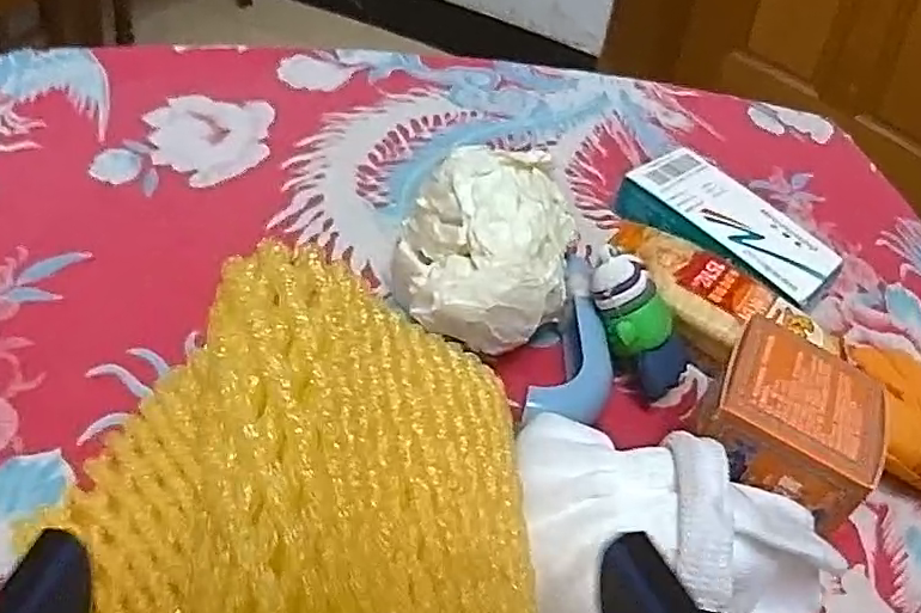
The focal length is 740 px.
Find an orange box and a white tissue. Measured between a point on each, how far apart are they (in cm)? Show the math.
Orange box: pixel (797, 420), depth ~ 15.9 cm
White tissue: pixel (485, 241), depth ~ 20.6 cm
Gap in the image plane ~ 8.7 cm
Depth gap = 20.6 - 15.9 = 4.7 cm
Straight-line distance = sqrt(gap in the image plane**2 + depth gap**2) = sqrt(8.7**2 + 4.7**2) = 9.9 cm
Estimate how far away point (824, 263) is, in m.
0.247
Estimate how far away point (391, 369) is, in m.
0.121
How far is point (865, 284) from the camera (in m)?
0.275
